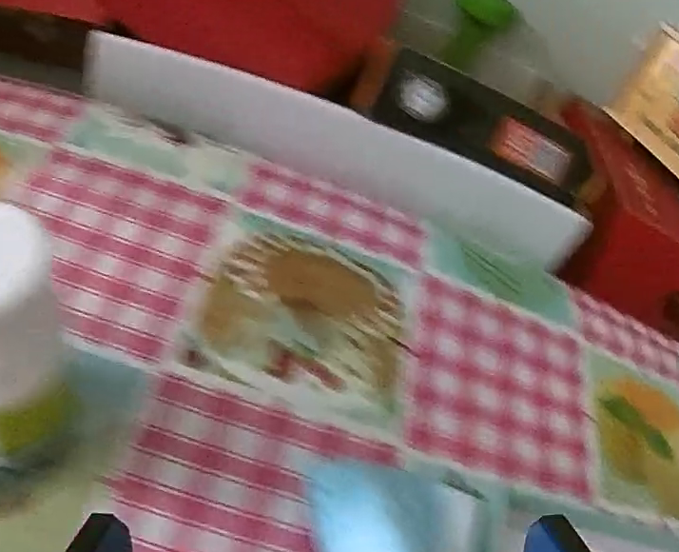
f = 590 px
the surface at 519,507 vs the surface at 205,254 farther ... surface at 205,254
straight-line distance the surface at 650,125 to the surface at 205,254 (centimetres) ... 51
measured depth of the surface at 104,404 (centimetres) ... 24
